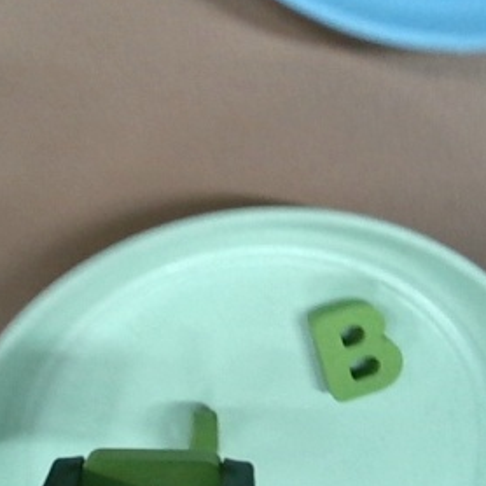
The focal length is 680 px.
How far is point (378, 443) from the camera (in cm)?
23.1
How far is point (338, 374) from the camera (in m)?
0.212
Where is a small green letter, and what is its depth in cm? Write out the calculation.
Location: (361, 361)
Edge pixels: (340, 301), (371, 392)
Size in the image = √((371 − 340)² + (392 − 301)²) = 96 px
True size ≈ 3.1 cm
Distance from the camera = focal length × true size ÷ size in the image = 680 × 3.1 ÷ 96 = 22.0 cm
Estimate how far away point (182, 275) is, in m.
0.205
